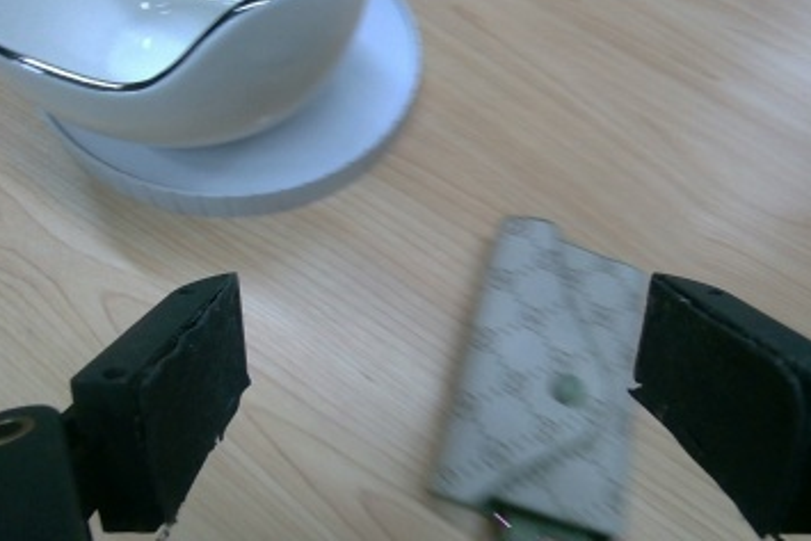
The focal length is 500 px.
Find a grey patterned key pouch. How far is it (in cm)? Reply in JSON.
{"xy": [535, 443], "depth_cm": 15.5}
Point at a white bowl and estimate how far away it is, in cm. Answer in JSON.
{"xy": [172, 69], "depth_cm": 13.2}
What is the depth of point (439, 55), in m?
0.250
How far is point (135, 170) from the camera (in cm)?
18.9
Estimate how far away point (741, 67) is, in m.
0.278
